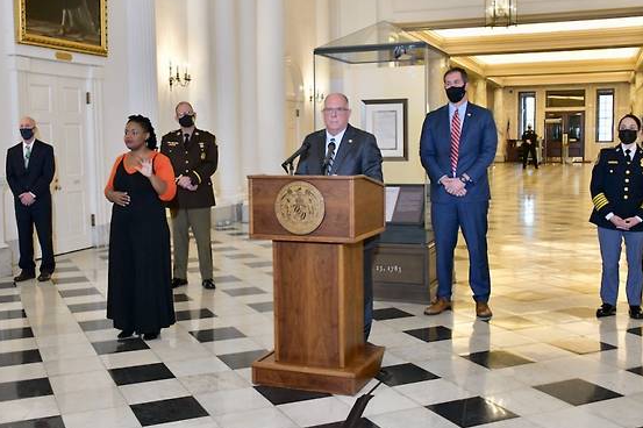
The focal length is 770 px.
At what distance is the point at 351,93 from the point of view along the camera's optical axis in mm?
6823

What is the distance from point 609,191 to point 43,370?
406 centimetres

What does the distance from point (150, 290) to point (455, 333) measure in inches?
84.5

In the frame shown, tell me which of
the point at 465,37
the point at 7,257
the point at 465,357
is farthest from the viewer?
the point at 465,37

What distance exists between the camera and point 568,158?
131 ft

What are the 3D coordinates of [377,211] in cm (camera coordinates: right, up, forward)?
(31, 2, 424)

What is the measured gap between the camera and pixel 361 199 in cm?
394

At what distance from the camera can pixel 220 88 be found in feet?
41.3

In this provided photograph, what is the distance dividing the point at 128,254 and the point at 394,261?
2323 millimetres

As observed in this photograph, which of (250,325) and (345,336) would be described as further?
(250,325)

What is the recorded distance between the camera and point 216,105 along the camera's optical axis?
41.5ft

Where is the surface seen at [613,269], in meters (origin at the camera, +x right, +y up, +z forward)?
(2.18, -0.41, 5.76)

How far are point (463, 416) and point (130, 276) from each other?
255 centimetres

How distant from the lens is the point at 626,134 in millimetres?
5504

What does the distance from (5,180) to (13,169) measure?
1.90ft

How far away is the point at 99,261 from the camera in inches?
353

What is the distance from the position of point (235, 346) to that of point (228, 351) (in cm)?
16

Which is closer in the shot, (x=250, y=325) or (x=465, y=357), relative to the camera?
(x=465, y=357)

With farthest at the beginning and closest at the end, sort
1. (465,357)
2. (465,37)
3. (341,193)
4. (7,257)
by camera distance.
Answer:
(465,37) → (7,257) → (465,357) → (341,193)

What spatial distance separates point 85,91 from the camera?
9846 mm

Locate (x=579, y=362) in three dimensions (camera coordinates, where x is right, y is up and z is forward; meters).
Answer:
(1.57, -0.90, 4.70)

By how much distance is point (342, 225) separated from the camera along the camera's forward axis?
385 centimetres

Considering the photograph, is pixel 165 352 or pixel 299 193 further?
pixel 165 352
